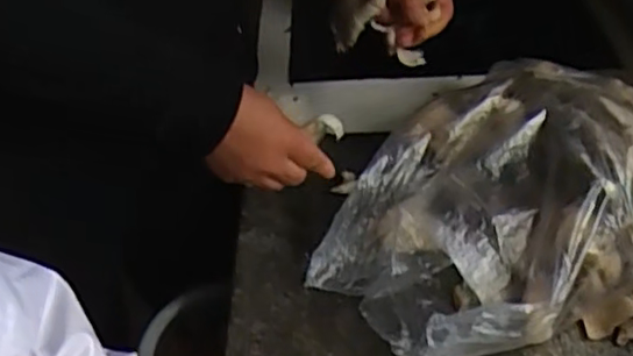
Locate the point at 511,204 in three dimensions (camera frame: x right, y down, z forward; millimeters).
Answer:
(164, 22, 613)

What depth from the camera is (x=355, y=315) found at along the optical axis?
2.073 ft

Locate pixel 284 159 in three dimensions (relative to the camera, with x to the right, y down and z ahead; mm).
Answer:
(-28, -16, 626)

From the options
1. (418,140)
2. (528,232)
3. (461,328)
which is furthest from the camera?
(418,140)

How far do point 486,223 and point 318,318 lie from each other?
16.7 centimetres

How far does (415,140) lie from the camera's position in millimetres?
677

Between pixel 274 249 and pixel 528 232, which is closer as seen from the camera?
pixel 528 232

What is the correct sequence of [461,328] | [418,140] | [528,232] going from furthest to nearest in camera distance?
1. [418,140]
2. [528,232]
3. [461,328]

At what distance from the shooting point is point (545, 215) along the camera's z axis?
0.592m

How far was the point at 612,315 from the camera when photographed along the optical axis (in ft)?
1.979

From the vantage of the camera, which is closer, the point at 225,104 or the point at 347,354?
the point at 347,354

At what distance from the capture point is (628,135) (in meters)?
0.609

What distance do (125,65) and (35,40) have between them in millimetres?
77

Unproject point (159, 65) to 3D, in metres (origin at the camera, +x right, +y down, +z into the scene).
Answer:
(-0.132, -0.095, 0.610)

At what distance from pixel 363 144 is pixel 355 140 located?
11 millimetres

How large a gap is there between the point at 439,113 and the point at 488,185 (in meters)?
0.108

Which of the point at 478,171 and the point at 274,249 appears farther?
the point at 274,249

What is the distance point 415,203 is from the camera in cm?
64.4

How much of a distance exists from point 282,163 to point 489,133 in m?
0.190

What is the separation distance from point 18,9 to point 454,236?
0.400m

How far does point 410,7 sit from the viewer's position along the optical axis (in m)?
0.670

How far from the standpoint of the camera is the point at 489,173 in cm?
62.4

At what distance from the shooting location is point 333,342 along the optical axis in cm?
61.2
